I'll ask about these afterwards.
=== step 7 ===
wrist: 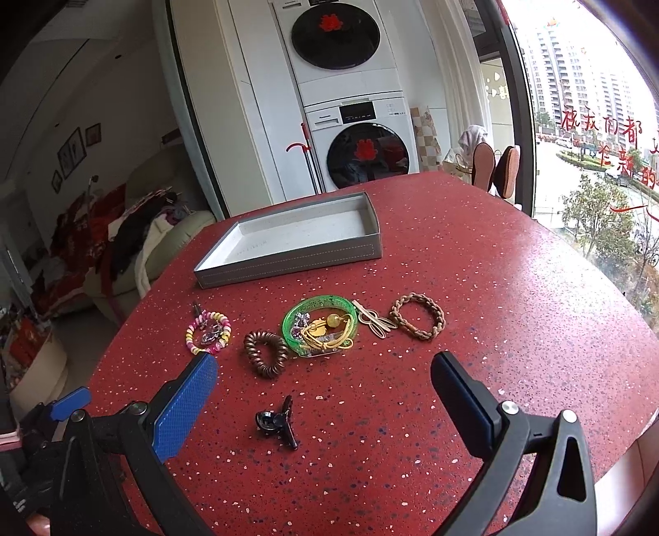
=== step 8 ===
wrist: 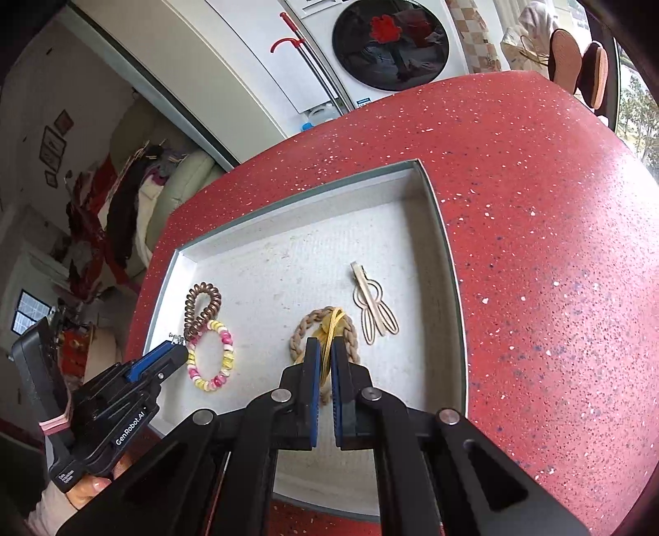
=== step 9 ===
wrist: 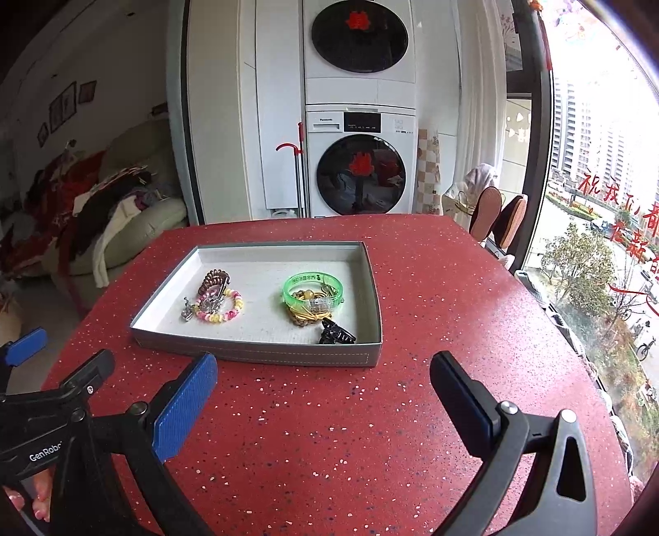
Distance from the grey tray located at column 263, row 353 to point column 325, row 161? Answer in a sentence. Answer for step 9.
The direct distance between point column 325, row 161 and the grey tray located at column 263, row 353 works out to 1238 mm.
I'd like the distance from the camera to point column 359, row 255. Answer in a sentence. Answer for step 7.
Seen from the camera, point column 359, row 255 lies at a depth of 330 mm.
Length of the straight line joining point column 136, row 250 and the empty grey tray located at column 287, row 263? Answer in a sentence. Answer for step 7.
Measured in 3D, the distance from point column 136, row 250 to the empty grey tray located at column 287, row 263 is 1186 mm.
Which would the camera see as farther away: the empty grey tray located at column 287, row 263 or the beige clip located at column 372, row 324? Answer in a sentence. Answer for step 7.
As for the empty grey tray located at column 287, row 263 and the beige clip located at column 372, row 324, the farther away is the empty grey tray.
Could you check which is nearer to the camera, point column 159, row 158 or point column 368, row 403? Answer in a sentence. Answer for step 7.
Depth-wise, of point column 159, row 158 and point column 368, row 403, the nearer is point column 368, row 403.
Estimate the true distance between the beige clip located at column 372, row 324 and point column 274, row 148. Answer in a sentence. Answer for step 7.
A straight line from the beige clip located at column 372, row 324 to point column 274, row 148 would be 1462 mm long.
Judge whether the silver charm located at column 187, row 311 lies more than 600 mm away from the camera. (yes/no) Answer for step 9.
no
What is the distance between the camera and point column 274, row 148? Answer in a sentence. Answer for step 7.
In camera coordinates, point column 274, row 148 has a depth of 1374 mm.
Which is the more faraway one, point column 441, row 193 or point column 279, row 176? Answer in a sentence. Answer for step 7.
Of point column 441, row 193 and point column 279, row 176, the more remote from the camera is point column 279, row 176.
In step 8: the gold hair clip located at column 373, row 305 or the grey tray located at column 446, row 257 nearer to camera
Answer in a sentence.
Depth-wise, of the gold hair clip located at column 373, row 305 and the grey tray located at column 446, row 257, the nearer is the grey tray.
